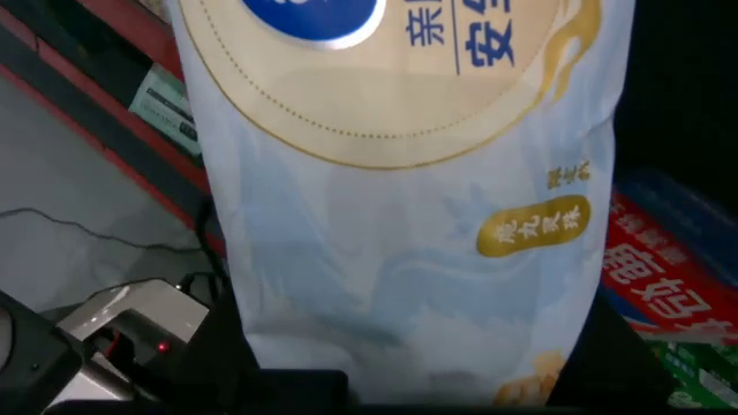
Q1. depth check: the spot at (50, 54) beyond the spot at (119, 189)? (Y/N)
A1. N

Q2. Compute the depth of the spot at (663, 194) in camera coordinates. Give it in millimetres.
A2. 216

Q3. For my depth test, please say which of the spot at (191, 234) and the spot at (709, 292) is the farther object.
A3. spot at (191, 234)

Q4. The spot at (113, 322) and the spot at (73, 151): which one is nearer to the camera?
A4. spot at (113, 322)

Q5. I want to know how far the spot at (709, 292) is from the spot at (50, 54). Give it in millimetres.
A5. 1084

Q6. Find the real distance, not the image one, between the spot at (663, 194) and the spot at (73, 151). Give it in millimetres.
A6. 1518

